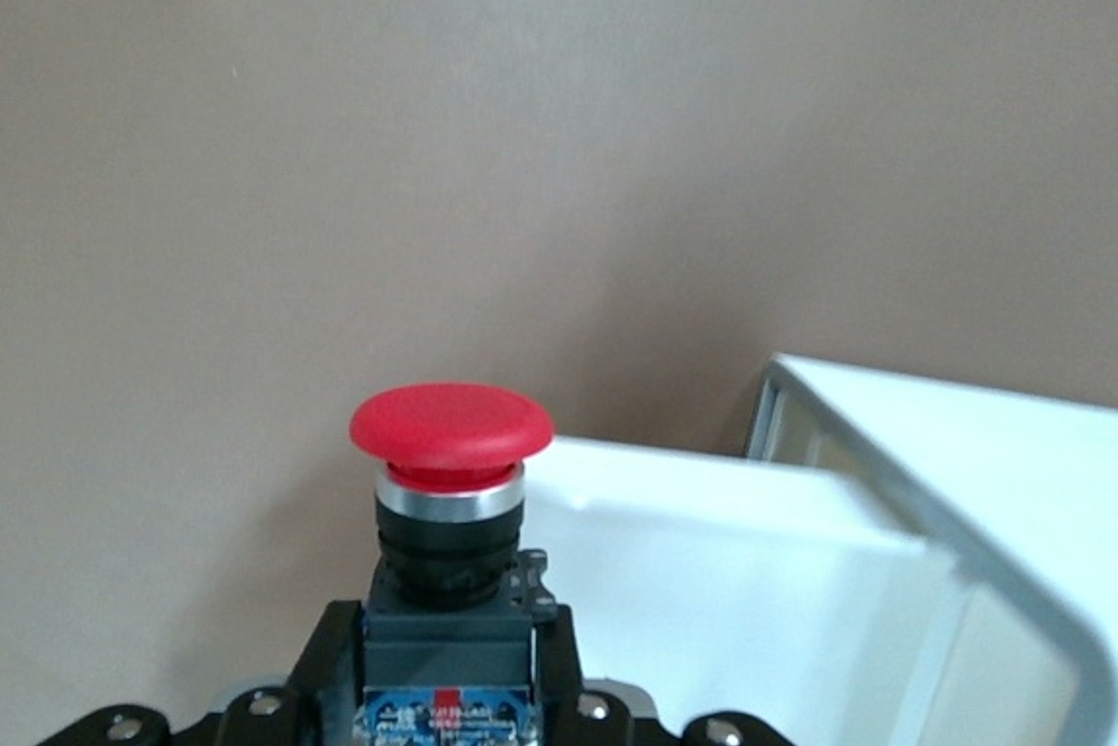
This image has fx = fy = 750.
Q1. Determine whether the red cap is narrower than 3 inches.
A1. yes

